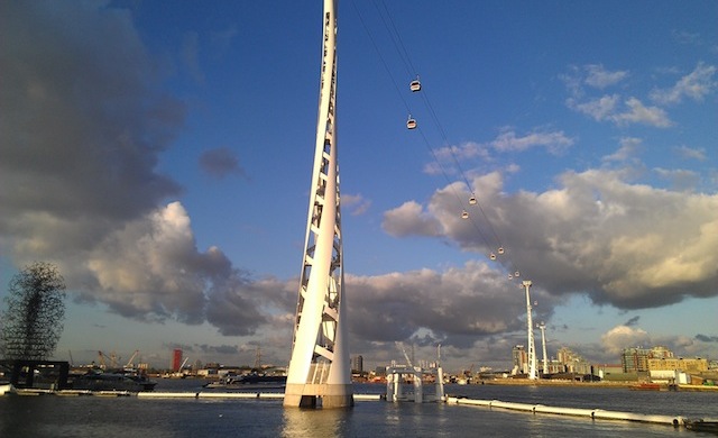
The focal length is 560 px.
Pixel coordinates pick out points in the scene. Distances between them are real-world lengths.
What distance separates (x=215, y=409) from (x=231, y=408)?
2.66m

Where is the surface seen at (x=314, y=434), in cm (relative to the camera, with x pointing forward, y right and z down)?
(4200, -331, 1603)

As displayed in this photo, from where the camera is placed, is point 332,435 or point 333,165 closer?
point 332,435

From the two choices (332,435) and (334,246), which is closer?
(332,435)

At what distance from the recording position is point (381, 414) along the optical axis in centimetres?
6244

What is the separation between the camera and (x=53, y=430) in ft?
149

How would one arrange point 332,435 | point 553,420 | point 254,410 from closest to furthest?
point 332,435, point 553,420, point 254,410

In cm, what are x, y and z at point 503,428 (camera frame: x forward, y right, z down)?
(5003, 1281, 1859)

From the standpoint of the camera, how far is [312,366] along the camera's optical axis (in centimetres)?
6272

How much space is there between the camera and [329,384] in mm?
62469

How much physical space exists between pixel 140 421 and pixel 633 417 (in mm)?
50547

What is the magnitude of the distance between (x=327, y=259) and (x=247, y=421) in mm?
19021

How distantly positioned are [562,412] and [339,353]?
28578mm

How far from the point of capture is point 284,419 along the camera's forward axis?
54281mm

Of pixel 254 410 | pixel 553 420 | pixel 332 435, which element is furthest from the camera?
pixel 254 410

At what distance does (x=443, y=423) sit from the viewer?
176ft

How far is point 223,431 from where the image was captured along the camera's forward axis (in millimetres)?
46188

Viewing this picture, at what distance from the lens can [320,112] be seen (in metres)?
68.2

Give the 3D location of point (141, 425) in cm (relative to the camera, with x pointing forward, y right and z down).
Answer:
(5191, -2001, 1898)

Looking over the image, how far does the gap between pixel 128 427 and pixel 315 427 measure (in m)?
17.4

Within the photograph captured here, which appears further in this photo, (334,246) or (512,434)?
(334,246)

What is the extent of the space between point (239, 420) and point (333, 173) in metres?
28.9

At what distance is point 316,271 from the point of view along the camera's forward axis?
208 feet
